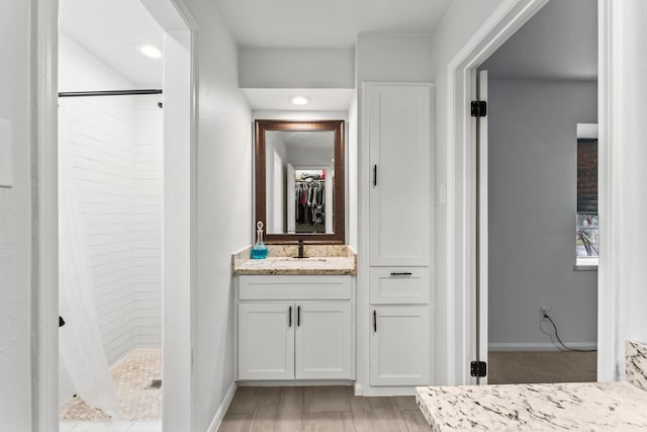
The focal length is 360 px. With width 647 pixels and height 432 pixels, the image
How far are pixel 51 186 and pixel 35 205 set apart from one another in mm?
59

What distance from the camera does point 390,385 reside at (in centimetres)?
254

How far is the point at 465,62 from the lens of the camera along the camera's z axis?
208 cm

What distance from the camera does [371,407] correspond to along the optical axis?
7.88ft

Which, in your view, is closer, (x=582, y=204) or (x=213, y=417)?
(x=213, y=417)

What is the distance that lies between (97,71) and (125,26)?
0.68m

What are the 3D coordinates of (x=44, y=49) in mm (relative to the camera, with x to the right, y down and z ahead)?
(-609, -365, 796)

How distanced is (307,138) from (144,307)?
2143 millimetres

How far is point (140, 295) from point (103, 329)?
0.48 meters

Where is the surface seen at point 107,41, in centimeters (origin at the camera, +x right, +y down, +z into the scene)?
(-144, -116, 243)

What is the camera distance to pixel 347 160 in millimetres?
3361

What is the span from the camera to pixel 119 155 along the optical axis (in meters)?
3.05

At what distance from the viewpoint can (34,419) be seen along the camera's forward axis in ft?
2.56

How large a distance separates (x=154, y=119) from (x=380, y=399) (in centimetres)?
297

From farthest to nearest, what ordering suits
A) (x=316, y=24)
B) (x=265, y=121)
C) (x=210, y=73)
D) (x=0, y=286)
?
(x=265, y=121), (x=316, y=24), (x=210, y=73), (x=0, y=286)

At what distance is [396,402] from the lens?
2.47 m

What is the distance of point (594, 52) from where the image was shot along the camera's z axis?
2.80m

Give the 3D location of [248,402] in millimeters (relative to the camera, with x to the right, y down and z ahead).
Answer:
(-514, 1269, 2482)

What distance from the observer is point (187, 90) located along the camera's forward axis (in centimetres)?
168

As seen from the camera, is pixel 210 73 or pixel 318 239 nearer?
pixel 210 73

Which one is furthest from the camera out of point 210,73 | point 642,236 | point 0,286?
point 210,73

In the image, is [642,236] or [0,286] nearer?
[0,286]

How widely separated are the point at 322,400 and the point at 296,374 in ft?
0.86
